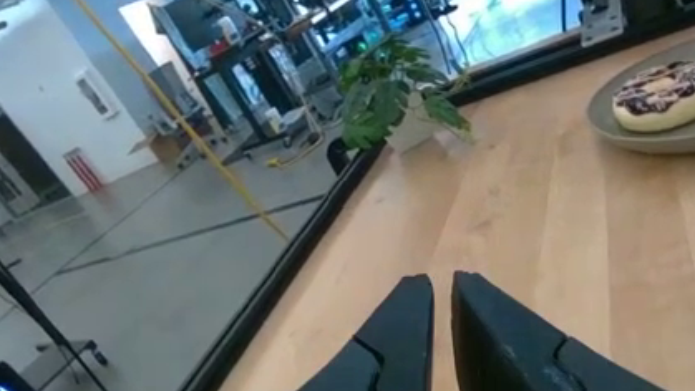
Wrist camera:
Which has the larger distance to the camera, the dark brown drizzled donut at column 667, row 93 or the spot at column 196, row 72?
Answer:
the spot at column 196, row 72
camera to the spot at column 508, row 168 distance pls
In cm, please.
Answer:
approx. 50.7 cm
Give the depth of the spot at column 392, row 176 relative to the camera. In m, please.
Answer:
approx. 0.645 m
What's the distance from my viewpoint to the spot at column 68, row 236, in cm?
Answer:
approx. 471.1 cm
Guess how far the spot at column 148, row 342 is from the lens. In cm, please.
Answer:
approx. 245.6 cm
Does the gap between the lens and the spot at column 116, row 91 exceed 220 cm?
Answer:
yes
